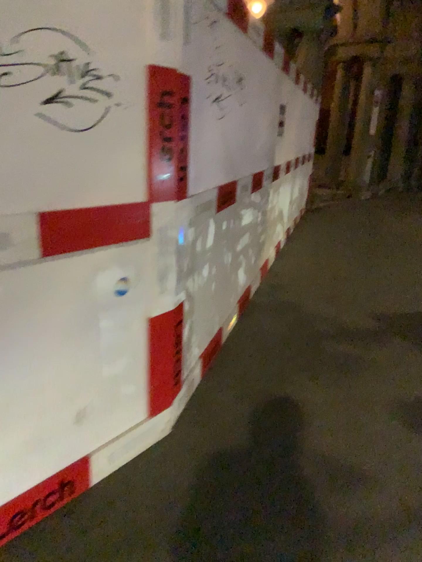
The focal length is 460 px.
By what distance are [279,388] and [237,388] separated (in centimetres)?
25

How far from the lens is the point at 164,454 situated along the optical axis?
2129 millimetres

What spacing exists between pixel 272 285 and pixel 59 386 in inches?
124

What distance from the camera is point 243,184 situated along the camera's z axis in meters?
3.28

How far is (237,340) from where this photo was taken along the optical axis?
11.1 ft

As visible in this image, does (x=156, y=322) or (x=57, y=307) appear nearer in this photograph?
(x=57, y=307)

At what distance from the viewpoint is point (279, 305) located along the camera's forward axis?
412cm

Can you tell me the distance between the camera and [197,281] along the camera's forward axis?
8.16 feet

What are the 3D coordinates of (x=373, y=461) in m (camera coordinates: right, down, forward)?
(0.76, 0.87, 2.16)

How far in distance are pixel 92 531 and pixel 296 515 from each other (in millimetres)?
780

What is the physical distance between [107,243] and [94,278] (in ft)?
0.46

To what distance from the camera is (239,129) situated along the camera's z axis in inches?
117

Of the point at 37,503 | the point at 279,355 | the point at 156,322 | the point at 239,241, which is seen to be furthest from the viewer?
the point at 239,241

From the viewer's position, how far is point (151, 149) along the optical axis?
1829 mm

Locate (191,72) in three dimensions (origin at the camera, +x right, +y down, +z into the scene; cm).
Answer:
(-8, -86, 198)

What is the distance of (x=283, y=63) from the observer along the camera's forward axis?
4.55 meters

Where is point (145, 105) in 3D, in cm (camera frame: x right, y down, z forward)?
(-25, -64, 175)

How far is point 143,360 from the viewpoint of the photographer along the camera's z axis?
6.74 feet

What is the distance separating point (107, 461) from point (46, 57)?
5.13 feet

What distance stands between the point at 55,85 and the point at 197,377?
1.80 metres

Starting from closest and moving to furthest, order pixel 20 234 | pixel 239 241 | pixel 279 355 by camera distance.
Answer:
pixel 20 234, pixel 279 355, pixel 239 241

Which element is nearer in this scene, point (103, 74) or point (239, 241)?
point (103, 74)
